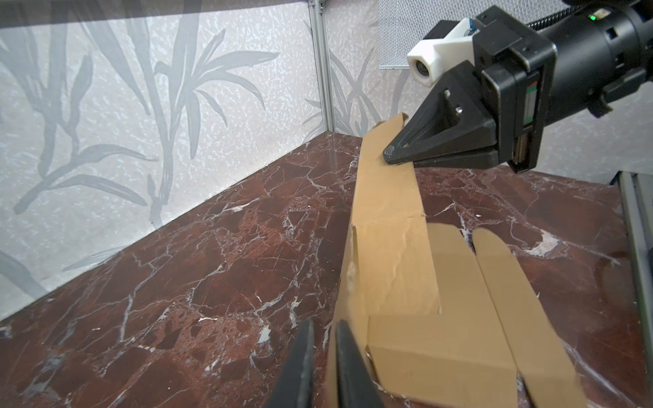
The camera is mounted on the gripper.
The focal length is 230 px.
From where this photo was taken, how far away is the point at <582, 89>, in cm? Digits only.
13.8
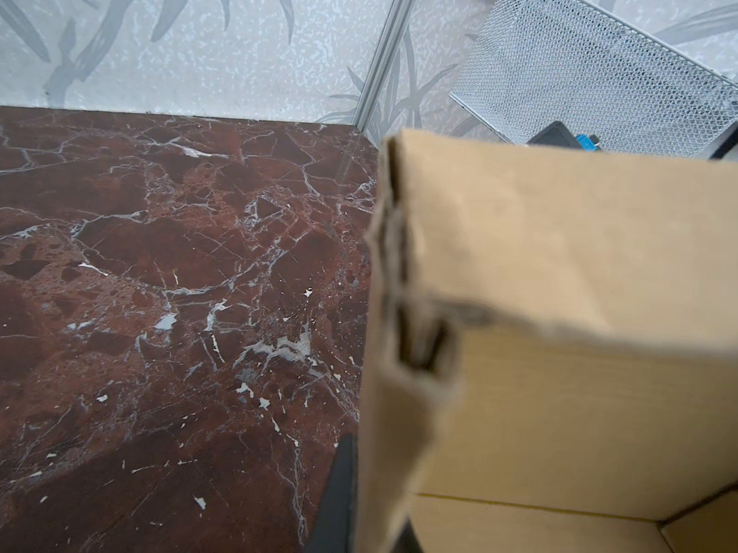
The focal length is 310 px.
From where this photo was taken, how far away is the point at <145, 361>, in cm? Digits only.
28.0
